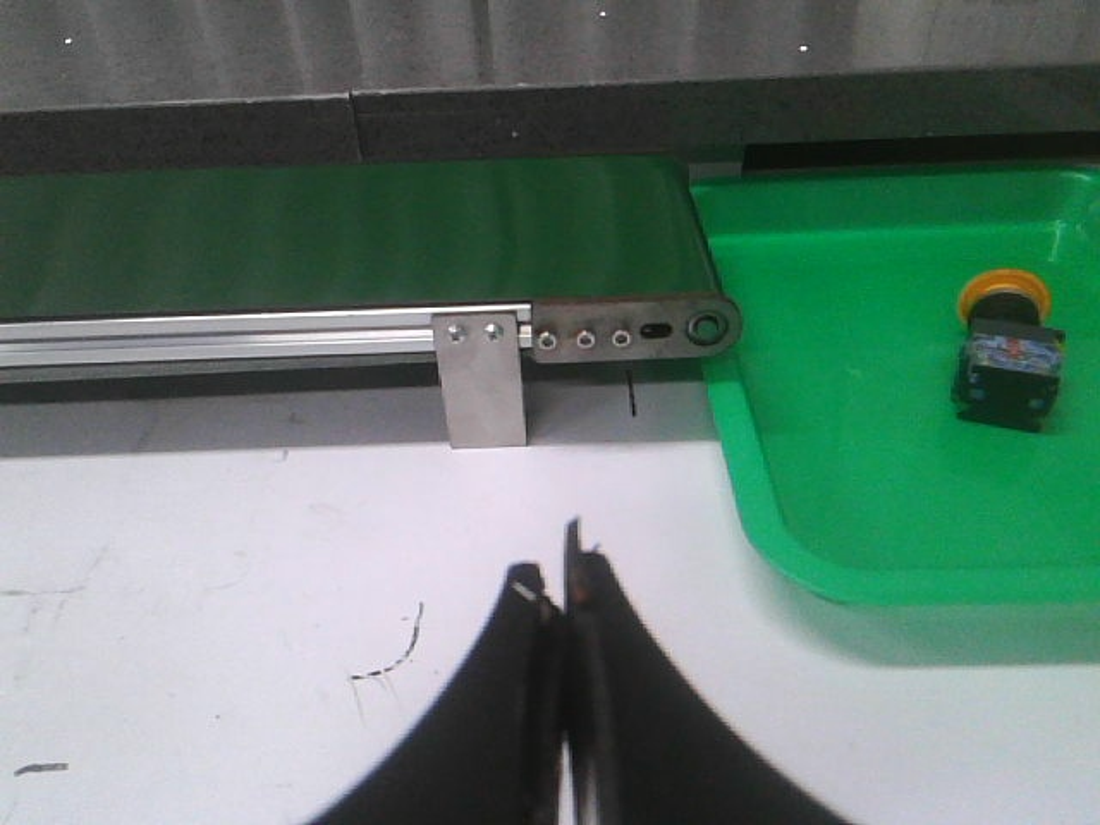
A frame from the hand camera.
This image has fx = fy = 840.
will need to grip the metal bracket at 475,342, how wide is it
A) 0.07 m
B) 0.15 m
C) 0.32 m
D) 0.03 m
D

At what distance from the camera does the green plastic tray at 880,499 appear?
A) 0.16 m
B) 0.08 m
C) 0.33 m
C

